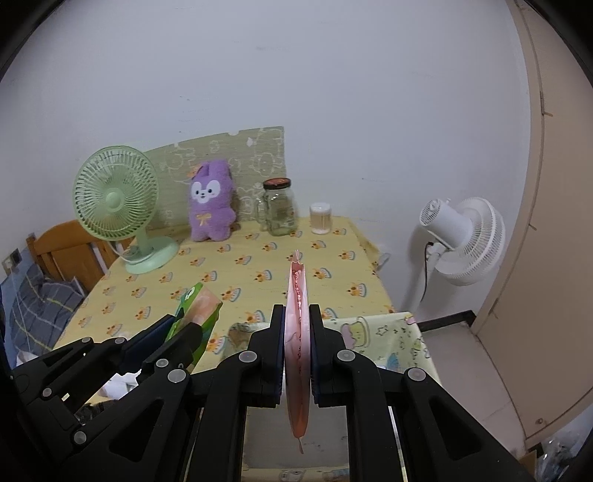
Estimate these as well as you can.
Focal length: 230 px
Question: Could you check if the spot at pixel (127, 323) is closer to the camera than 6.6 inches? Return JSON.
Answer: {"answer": false}

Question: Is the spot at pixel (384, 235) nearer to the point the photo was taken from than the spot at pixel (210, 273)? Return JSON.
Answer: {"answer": false}

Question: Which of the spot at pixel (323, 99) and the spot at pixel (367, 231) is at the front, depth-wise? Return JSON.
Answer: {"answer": "spot at pixel (323, 99)"}

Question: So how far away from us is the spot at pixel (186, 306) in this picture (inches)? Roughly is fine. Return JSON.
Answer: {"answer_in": 6}

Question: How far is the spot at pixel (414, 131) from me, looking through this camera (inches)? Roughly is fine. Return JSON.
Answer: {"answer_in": 22}

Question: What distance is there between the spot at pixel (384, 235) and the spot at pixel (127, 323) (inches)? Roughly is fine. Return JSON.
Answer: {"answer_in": 30}

